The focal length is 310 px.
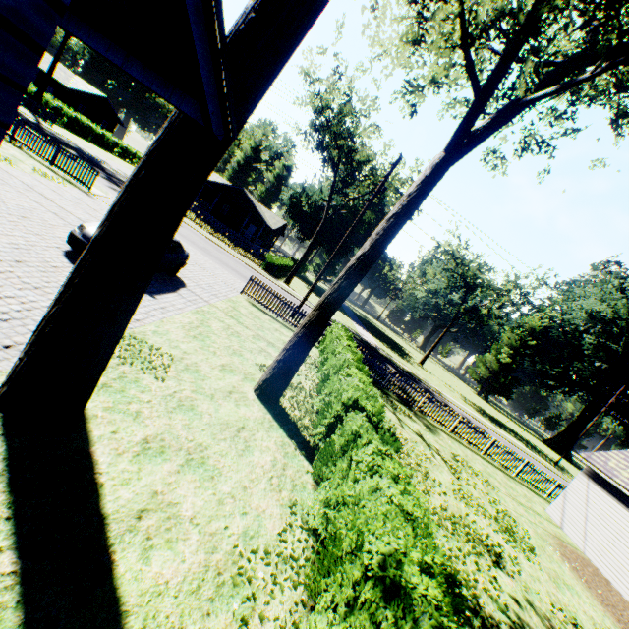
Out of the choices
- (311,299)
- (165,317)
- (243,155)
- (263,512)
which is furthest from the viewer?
(243,155)

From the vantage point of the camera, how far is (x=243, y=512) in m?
5.03

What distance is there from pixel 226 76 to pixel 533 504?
856 inches

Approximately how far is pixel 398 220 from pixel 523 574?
10498 mm

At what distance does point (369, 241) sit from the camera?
8164 mm

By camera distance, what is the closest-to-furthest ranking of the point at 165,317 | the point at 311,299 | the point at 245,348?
the point at 165,317 → the point at 245,348 → the point at 311,299

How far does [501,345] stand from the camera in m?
69.5

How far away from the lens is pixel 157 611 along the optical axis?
329cm

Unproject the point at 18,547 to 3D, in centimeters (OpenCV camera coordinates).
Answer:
(-290, 228, 308)

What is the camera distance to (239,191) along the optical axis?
143ft

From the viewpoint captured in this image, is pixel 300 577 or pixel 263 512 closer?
pixel 300 577

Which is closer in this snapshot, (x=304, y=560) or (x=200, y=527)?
(x=200, y=527)

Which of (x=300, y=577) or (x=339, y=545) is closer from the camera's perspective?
(x=339, y=545)

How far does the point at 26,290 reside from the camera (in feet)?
21.8

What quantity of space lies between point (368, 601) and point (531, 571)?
9695 millimetres

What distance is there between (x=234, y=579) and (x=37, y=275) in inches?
305

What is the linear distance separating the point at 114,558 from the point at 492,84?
10576 millimetres

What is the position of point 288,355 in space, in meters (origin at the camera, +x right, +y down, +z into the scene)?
(-0.70, 1.10, 8.46)

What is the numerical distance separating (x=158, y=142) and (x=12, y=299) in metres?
4.99

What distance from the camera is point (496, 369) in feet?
223

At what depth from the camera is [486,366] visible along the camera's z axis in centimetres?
7081

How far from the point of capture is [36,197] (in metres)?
12.0

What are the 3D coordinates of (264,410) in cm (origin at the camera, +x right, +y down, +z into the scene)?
(-130, 252, 826)
